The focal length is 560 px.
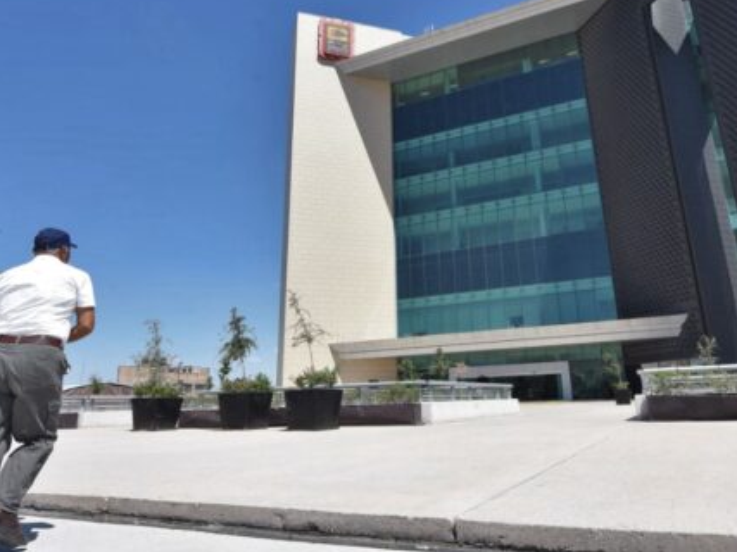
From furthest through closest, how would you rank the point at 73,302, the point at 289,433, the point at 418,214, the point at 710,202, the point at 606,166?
the point at 418,214, the point at 606,166, the point at 710,202, the point at 289,433, the point at 73,302

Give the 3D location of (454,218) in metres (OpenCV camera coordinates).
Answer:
(6.13, -4.09, 38.27)

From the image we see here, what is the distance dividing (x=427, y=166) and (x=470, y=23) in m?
10.5

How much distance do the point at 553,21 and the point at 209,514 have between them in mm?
40555

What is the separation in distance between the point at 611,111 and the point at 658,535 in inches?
1425

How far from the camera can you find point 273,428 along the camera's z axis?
13299 millimetres

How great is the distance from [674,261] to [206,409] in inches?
997

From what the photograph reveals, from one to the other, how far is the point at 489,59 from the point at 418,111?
659 centimetres

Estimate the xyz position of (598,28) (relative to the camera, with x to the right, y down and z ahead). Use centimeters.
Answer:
(1544, -1658, 3494)

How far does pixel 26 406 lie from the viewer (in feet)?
9.67

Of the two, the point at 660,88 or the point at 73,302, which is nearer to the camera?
the point at 73,302

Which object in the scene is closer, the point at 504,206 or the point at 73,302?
the point at 73,302

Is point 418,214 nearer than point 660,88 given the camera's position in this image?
No

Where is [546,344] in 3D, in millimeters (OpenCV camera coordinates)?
(10263, 3818, 31728)

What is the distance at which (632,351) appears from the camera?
30408mm

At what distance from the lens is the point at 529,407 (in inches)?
998

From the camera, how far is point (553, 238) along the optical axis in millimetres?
34357

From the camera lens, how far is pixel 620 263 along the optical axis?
32.1m

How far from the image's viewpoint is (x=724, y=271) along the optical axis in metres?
27.2

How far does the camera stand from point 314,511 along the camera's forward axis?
2.93 m

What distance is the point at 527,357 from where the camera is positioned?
108 ft

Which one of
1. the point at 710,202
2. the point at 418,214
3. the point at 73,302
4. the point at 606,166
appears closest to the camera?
the point at 73,302

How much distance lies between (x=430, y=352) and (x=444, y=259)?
6.81m
